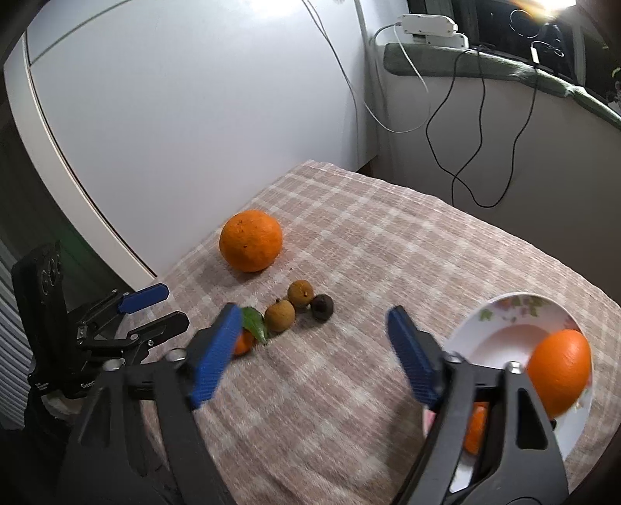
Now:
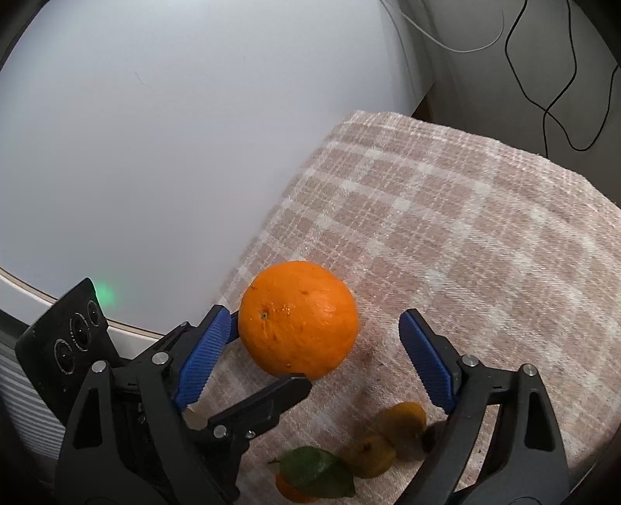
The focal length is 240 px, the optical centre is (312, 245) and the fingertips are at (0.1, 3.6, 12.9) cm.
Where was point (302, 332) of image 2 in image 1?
[255, 229]
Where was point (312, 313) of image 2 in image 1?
[262, 223]
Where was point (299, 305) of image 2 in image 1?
[257, 219]
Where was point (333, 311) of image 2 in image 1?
[271, 226]
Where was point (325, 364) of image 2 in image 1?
[262, 251]
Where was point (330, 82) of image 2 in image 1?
[299, 138]
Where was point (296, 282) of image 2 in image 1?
[257, 213]
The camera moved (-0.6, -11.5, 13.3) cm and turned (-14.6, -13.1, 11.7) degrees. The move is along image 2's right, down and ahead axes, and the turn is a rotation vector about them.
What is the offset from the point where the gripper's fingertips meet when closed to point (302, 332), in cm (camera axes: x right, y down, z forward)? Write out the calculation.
Same point in image 1: (255, 229)
Lens distortion: small
With the camera's turn undone = (255, 229) rotated by (14.6, 13.1, -11.7) degrees = (301, 173)
Disparity in y = 173 - 332 = -159 px
Pixels from centre = 173 - 245 = -72 px
Depth = (focal length · move down - pixels from centre · move ahead) / disparity = (240 · (-11.5) - (-72) · 13.3) / (-159) = (-2760 - (-957.6)) / (-159) = -1802.4 / (-159) = 11.3 cm
Right of the camera ≈ -0.5 cm
Down from the camera ≈ 4.3 cm
Offset = (right, down, depth) - fingertips = (-0.5, 4.3, 11.3) - (0.1, 3.6, 12.9) = (-0.6, 0.7, -1.6) cm
If I closed now, would that point be between the fingertips? yes
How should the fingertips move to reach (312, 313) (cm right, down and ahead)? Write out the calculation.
Same point in image 1: (262, 223)
Lens distortion: small
With the camera's turn undone = (262, 223) rotated by (14.6, 13.1, -11.7) degrees = (306, 165)
Disparity in y = 165 - 313 = -148 px
Pixels from centre = 165 - 245 = -80 px
Depth = (focal length · move down - pixels from centre · move ahead) / disparity = (240 · (-11.5) - (-80) · 13.3) / (-148) = (-2760 - (-1064)) / (-148) = -1696 / (-148) = 11.5 cm
Right of the camera = (x - centre x) · depth / focal length = (312 - 312) · 11.5 / 240 = 0.0 cm
Down from the camera = (y - centre y) · depth / focal length = (313 - 245) · 11.5 / 240 = 3.3 cm
Offset = (right, down, depth) - fingertips = (0.0, 3.3, 11.5) - (0.1, 3.6, 12.9) = (-0.1, -0.3, -1.4) cm
If I closed now, would that point be between the fingertips? yes
